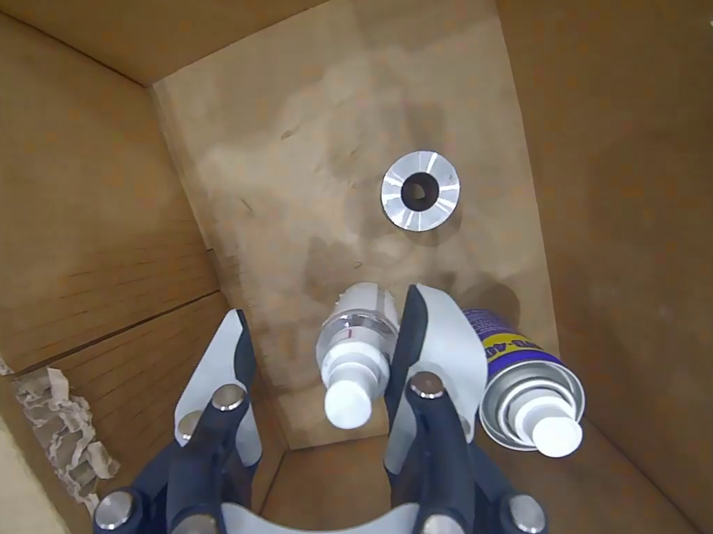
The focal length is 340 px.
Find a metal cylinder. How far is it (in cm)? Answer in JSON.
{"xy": [420, 189], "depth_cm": 17.3}
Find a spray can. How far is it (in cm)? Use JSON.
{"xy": [534, 399], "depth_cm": 12.9}
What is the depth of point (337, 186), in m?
0.22
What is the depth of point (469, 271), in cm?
22.2
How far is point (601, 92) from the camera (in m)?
0.12
